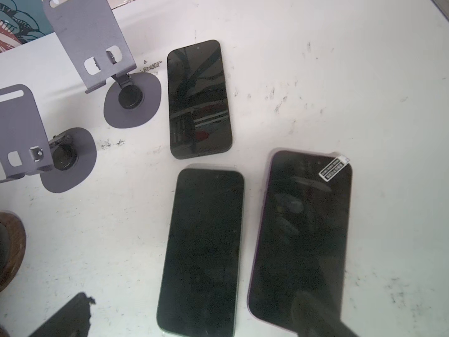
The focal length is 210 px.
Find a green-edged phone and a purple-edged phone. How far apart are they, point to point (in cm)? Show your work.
Green-edged phone: pixel (203, 255), depth ~ 19.8 cm
Purple-edged phone: pixel (303, 233), depth ~ 18.7 cm
Gap in the image plane ~ 9.2 cm
Depth gap = 19.8 - 18.7 = 1.1 cm
Straight-line distance = sqrt(gap in the image plane**2 + depth gap**2) = sqrt(9.2**2 + 1.1**2) = 9.3 cm
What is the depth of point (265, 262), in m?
0.187
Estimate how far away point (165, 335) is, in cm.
19.2
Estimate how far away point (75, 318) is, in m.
0.083
